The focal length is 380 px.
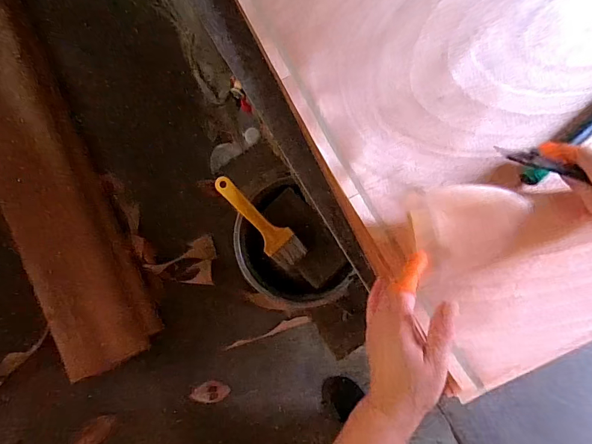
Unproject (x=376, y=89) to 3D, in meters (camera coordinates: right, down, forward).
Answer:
(0.099, -0.165, 0.481)

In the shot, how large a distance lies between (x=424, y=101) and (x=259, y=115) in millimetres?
207

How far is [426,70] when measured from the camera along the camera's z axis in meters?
0.481

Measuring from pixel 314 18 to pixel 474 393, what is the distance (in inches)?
18.64

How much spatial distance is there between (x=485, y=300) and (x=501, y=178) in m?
0.141

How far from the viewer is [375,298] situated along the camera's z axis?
0.408m

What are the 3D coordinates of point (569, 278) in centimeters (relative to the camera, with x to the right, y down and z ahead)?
(30.4, 6.3, 45.4)

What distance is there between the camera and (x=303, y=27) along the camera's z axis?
1.599 feet

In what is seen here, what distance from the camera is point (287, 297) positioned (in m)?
0.556

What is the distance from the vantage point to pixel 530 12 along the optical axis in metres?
0.492

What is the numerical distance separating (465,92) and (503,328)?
27.6 centimetres

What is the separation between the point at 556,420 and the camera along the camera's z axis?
442mm

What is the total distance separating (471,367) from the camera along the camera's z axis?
424mm

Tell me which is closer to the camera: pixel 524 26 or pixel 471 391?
pixel 471 391

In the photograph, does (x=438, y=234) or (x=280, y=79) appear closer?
(x=438, y=234)

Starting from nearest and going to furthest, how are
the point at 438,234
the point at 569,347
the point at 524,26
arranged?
the point at 438,234 → the point at 569,347 → the point at 524,26

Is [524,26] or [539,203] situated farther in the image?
[524,26]

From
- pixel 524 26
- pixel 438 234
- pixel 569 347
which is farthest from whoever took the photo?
pixel 524 26

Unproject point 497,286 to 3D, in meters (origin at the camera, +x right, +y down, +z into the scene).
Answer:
(0.227, 0.073, 0.454)

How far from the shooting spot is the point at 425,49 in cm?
48.4

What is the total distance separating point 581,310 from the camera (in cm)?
44.7

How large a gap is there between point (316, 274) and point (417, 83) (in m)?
0.281

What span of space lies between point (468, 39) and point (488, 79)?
56 mm
